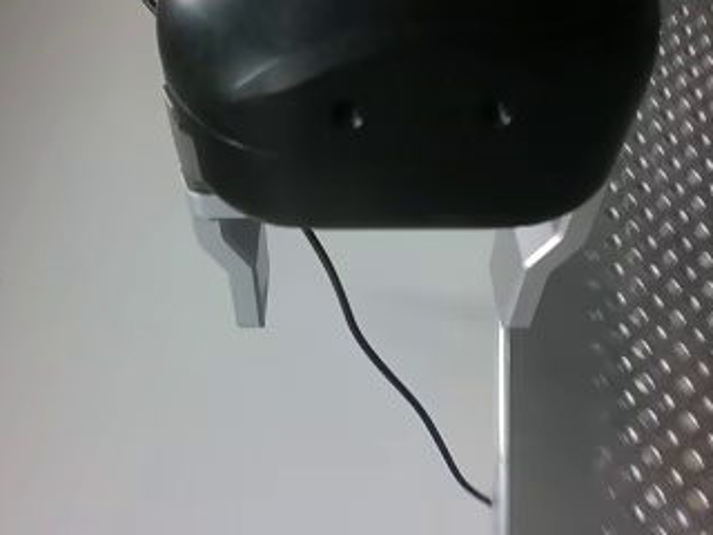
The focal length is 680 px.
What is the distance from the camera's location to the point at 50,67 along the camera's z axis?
1602 mm

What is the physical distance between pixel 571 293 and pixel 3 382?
1.09 metres

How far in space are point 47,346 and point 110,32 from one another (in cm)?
83.2

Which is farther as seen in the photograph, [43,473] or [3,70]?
[3,70]

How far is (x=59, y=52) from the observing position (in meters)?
1.62

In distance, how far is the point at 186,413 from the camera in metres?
1.11

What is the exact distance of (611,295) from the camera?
40.4cm

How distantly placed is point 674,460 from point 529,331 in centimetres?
9.9

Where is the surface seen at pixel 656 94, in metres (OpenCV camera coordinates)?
(0.204, -0.118, 0.476)

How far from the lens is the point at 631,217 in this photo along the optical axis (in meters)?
0.43

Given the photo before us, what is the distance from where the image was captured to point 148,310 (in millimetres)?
1221

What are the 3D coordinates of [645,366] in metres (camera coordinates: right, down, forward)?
(0.159, 0.055, 0.381)

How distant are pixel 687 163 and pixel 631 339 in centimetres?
13.3

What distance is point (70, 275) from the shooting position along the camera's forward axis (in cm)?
128.5

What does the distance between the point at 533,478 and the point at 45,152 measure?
1403 millimetres

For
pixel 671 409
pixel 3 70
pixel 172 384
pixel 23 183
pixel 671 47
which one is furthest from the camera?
pixel 3 70

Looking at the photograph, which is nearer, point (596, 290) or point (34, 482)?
point (596, 290)

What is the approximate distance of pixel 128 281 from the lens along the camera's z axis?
126.2cm

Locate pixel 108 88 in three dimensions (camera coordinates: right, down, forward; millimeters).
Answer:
(-568, -410, 1545)

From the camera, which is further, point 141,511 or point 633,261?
point 141,511

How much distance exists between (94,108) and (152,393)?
0.73 metres

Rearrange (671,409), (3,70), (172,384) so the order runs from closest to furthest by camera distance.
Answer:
(671,409), (172,384), (3,70)

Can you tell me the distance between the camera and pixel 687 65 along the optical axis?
0.49m
